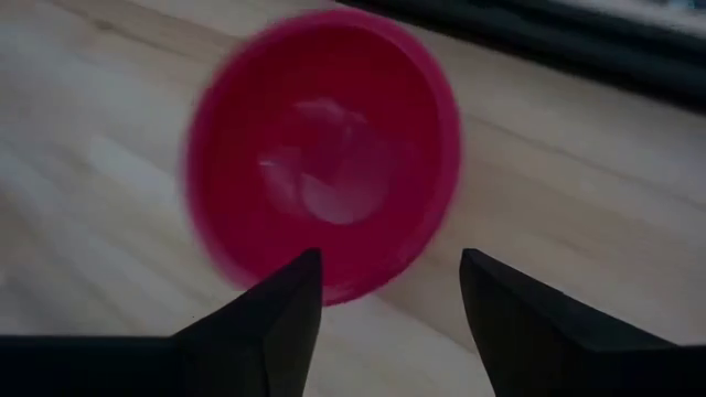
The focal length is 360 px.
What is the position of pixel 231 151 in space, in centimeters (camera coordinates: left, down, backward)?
(5.8, -2.3, -16.9)

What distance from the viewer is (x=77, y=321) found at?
24.8 cm

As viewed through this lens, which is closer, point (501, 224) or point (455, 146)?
point (455, 146)

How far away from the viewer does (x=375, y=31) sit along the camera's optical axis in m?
0.144

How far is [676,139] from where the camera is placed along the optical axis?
0.512 feet

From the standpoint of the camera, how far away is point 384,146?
0.176 metres

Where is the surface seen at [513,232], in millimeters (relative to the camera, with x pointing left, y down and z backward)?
(-77, 15, -171)

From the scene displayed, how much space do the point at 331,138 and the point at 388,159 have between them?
0.032 metres

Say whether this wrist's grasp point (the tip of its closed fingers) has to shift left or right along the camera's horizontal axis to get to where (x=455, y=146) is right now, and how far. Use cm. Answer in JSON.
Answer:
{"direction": "right", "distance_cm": 2.7}

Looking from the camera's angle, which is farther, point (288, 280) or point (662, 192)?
point (662, 192)

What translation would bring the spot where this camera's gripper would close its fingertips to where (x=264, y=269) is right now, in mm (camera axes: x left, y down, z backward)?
(49, 11, -43)

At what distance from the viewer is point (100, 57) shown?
27.7 cm

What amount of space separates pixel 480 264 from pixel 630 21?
0.153 metres

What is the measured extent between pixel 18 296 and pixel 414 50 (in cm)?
33.4

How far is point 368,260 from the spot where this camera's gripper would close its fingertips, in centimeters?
4.1

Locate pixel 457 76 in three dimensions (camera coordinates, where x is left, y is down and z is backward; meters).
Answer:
(-0.055, -0.066, -0.189)

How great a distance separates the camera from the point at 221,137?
6.48 inches

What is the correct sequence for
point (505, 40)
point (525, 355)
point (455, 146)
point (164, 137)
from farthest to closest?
point (164, 137)
point (505, 40)
point (455, 146)
point (525, 355)

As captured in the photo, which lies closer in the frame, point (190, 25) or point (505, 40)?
point (505, 40)

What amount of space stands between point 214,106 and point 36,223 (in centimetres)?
22.5

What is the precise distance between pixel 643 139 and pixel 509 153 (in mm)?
57

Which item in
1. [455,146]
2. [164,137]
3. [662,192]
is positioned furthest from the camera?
[164,137]

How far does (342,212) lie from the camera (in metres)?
0.181

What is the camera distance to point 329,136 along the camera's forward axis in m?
0.183

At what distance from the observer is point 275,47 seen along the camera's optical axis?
0.155m

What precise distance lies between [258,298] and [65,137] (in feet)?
0.982

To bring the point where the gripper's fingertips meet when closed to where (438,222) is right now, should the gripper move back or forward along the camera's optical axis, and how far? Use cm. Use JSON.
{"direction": "forward", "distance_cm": 2.3}
